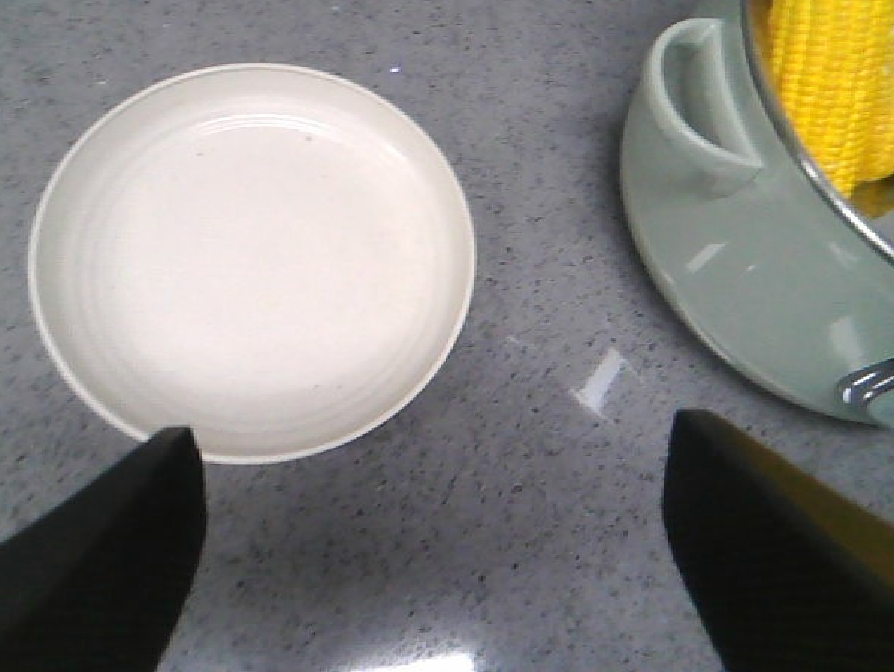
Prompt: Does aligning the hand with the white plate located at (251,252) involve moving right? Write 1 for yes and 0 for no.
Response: 0

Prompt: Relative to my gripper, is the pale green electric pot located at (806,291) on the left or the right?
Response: right

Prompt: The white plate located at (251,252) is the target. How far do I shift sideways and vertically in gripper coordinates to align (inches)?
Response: 3.2 left, 1.7 down

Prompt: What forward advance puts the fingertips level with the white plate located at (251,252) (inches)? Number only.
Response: 9.1

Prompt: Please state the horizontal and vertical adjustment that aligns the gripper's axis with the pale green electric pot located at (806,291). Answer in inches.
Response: 5.9 right, 1.6 down

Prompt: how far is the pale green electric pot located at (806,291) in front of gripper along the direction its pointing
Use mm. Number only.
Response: 169

